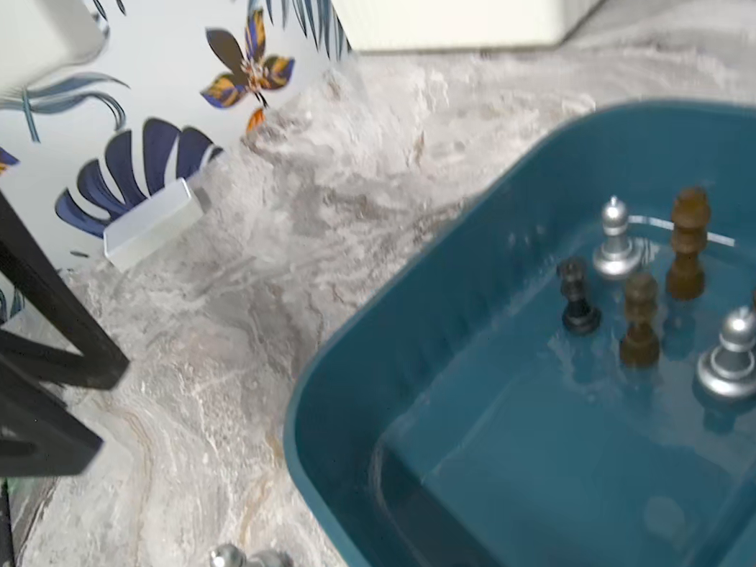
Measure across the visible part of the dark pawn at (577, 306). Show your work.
Real span ≈ 3.9 cm
Edge pixels: (564, 260), (586, 334)
Apparent span = √((586 − 564)² + (334 − 260)²) = 77 px
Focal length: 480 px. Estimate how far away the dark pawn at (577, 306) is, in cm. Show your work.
Depth = focal length × real span ÷ apparent span = 480 × 3.9 ÷ 77 = 24.3 cm
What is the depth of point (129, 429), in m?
0.342
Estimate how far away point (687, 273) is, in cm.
23.2
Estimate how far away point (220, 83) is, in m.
0.644
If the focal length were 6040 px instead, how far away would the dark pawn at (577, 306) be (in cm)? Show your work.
Depth = focal length × real span ÷ apparent span = 6040 × 3.9 ÷ 77 = 305.9 cm
